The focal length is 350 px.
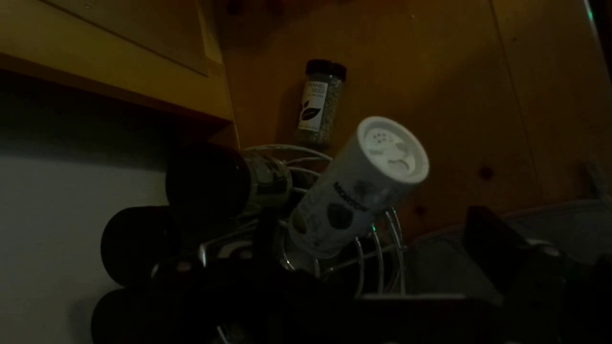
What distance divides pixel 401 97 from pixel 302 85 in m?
0.12

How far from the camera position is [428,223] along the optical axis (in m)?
0.38

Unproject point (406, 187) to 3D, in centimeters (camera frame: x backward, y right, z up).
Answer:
(-16.4, 4.6, -0.6)

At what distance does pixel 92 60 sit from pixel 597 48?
0.45m

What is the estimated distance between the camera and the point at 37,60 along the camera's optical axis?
0.716ft

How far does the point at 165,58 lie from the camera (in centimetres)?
33.4

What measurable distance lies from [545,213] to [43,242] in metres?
0.46

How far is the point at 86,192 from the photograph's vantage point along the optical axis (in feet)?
1.13

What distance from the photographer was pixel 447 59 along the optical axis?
0.37 meters

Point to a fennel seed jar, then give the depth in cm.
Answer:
(322, 102), 36.6 cm

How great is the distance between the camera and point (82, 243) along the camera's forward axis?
32.8 centimetres

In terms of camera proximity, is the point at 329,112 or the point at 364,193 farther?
the point at 329,112

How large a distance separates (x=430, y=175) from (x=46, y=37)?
347mm

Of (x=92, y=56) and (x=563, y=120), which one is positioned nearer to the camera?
(x=92, y=56)

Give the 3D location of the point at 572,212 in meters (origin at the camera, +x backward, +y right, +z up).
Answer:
(-0.336, 0.252, -0.037)

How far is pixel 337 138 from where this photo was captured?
403 mm

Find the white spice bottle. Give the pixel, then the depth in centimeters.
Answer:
(344,200), 17.9 centimeters

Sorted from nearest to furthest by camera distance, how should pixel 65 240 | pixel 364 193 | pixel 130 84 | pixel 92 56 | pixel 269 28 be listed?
pixel 364 193 → pixel 92 56 → pixel 130 84 → pixel 65 240 → pixel 269 28

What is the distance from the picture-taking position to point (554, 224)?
1.116 ft
